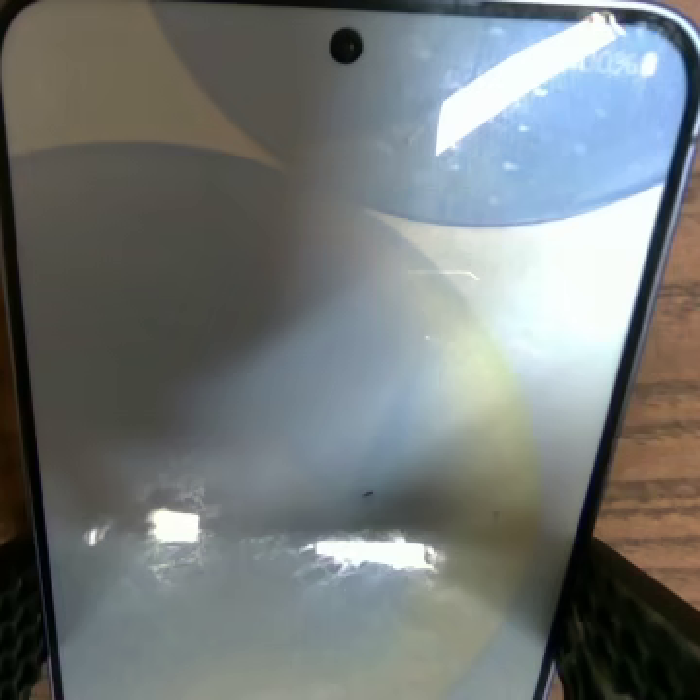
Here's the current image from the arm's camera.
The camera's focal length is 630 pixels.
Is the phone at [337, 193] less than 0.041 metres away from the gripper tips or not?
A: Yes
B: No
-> B
